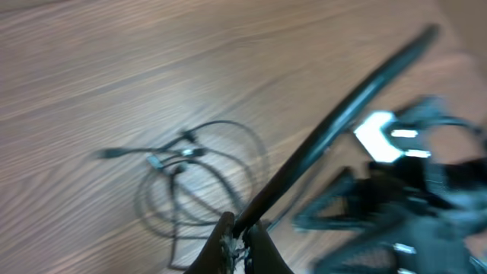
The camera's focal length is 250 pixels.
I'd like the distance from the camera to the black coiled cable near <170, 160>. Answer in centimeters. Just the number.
39.9
